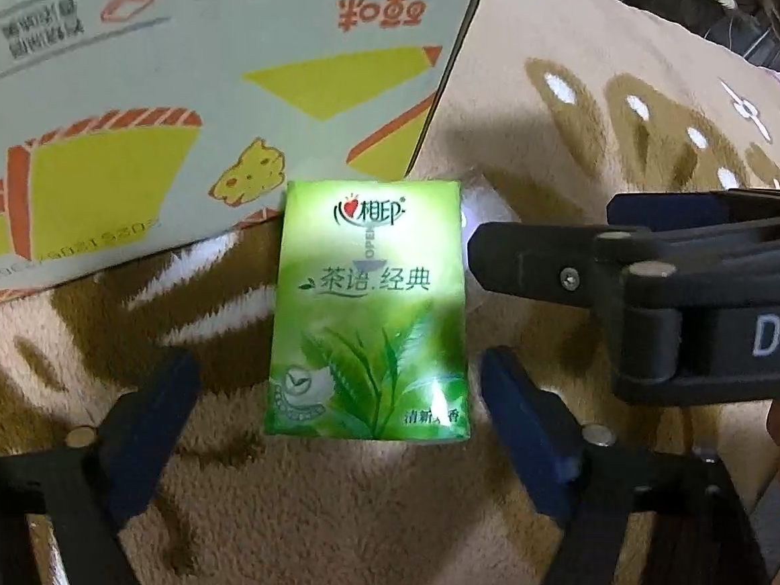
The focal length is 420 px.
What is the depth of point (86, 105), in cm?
7.5
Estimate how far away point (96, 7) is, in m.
0.06
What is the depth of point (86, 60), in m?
0.07
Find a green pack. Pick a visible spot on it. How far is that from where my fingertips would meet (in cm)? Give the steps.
Where the fingertips would meet: at (339, 347), depth ≈ 13.1 cm
Green pack: at (369, 312), depth ≈ 10.3 cm
Forward = object depth - fingertip depth = 10.3 - 13.1 = -2.8 cm
Right of the fingertips ≈ 0.8 cm
Down from the fingertips ≈ -1.6 cm
Straight-line distance = √(forward² + right² + down²) = √((-2.8)² + 0.8² + (-1.6)²) = 3.3 cm
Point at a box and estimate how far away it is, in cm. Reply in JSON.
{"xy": [145, 70], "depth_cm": 7.5}
